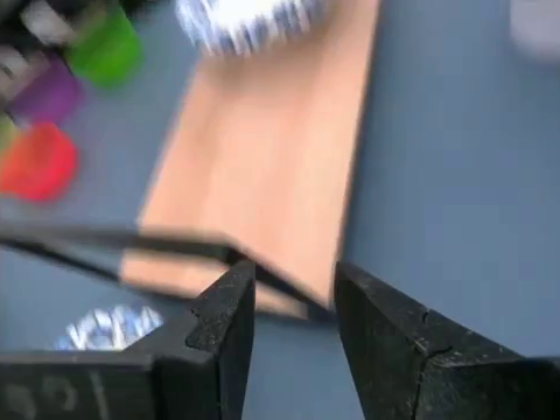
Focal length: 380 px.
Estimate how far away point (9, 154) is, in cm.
56.6
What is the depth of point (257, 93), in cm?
38.6
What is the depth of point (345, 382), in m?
0.06
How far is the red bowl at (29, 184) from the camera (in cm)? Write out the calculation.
Physical size ≈ 10.9 cm
Edges: (12, 193), (67, 137)
Size in pixels = √((67 − 12)² + (193 − 137)²) = 78 px
Depth = focal length × physical size / size in pixels = 380 × 10.9 / 78 = 53.1 cm
